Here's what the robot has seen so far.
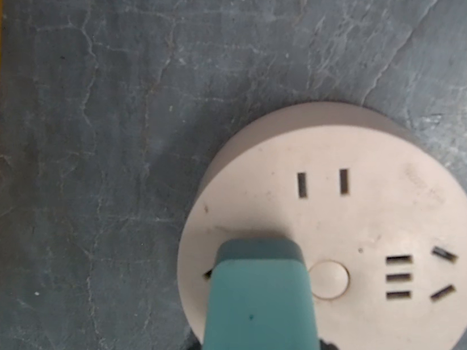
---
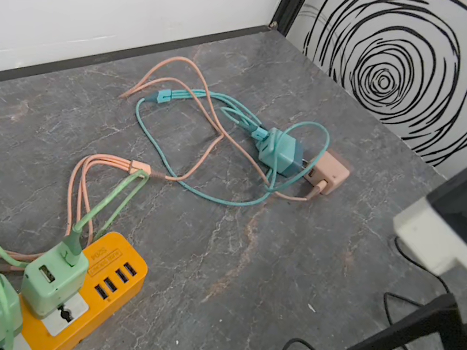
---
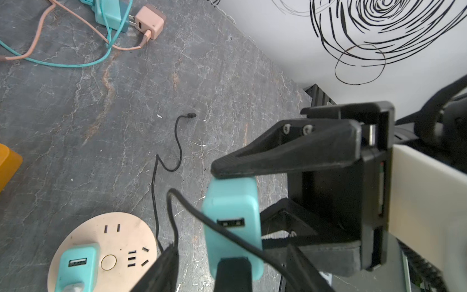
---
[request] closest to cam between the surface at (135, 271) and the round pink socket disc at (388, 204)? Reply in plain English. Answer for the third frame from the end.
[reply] Of the surface at (135, 271) and the round pink socket disc at (388, 204), the shallower in depth is the round pink socket disc at (388, 204).
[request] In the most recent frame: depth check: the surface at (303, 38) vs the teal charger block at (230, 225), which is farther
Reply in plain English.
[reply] When the surface at (303, 38) and the teal charger block at (230, 225) are compared by camera distance, the farther is the surface at (303, 38).
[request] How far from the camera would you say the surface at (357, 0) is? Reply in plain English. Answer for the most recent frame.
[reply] The depth of the surface at (357, 0) is 42.8 centimetres.
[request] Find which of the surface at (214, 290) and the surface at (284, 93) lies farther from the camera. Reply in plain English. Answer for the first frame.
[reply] Out of the surface at (214, 290) and the surface at (284, 93), the one further from the camera is the surface at (284, 93).
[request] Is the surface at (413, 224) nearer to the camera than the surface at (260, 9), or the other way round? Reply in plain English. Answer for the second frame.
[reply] Looking at the surface at (260, 9) and the surface at (413, 224), what sits nearer the lens is the surface at (413, 224).
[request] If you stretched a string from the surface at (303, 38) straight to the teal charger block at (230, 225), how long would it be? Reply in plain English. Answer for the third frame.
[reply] In the real scene, the surface at (303, 38) and the teal charger block at (230, 225) are separated by 57.1 centimetres, point to point.
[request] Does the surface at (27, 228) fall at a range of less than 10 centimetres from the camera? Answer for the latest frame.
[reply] No
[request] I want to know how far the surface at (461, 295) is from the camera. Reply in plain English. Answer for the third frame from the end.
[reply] From the lens, the surface at (461, 295) is about 12.2 centimetres away.
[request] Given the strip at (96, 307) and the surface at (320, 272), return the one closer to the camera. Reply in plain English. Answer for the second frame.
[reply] In the comparison between the strip at (96, 307) and the surface at (320, 272), the closer to the camera is the strip at (96, 307).
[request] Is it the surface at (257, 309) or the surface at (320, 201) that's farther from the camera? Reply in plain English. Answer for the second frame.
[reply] Between the surface at (257, 309) and the surface at (320, 201), the one lying at greater depth is the surface at (320, 201).
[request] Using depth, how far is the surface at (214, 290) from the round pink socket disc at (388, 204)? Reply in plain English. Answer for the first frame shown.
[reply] Going straight from the surface at (214, 290) to the round pink socket disc at (388, 204) covers 5.8 centimetres.
